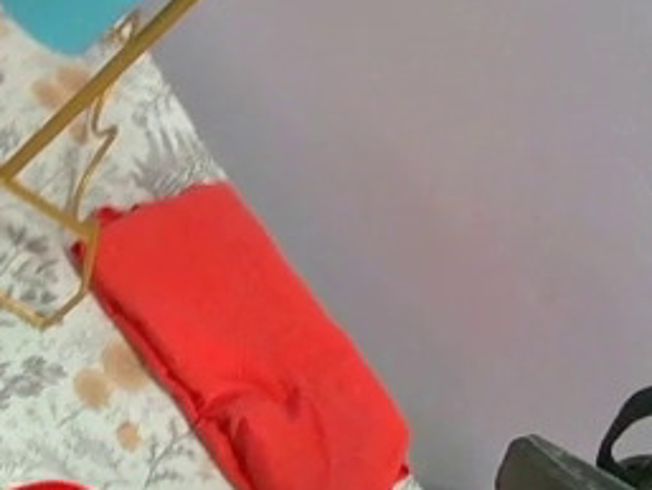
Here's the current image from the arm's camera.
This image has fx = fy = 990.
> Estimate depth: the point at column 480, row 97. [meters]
The point at column 480, row 97 sits about 0.850 meters away.
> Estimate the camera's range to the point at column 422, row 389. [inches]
Around 36.2 inches.
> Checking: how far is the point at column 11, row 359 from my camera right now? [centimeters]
Estimated at 60.5 centimeters.
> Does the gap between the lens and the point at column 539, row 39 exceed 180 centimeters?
No.
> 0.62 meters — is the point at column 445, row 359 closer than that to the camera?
No.
